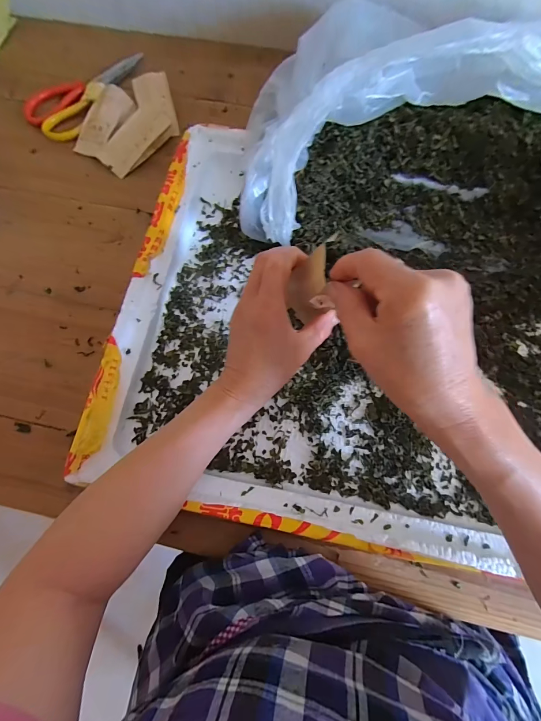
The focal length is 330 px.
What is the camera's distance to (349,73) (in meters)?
0.284

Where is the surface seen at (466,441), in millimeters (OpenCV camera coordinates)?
(109, 45, 182)

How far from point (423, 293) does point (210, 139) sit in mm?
394

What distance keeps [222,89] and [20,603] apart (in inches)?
26.11

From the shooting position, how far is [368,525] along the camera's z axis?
29.4cm

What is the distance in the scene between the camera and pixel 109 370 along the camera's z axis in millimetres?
328

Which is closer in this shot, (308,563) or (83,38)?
(308,563)

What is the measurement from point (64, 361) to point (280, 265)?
29.6cm

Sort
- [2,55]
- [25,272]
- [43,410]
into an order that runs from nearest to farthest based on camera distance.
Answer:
[43,410] < [25,272] < [2,55]

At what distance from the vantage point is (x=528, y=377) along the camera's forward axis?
353mm

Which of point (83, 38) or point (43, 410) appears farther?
point (83, 38)

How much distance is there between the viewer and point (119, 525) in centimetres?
26.0

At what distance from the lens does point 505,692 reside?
0.907 ft

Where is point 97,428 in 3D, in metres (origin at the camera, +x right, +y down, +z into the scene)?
(-0.164, 0.065, 0.312)

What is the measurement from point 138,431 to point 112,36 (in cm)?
68.5

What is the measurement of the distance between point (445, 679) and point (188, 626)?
195 millimetres

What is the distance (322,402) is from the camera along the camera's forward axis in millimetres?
345

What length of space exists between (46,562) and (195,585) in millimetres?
125

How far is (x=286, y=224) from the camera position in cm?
30.3

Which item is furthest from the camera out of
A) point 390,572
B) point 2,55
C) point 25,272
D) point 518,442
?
point 2,55

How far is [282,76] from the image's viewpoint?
0.379 metres

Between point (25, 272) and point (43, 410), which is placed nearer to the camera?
point (43, 410)

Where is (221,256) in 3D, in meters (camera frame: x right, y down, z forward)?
(-0.060, -0.127, 0.403)
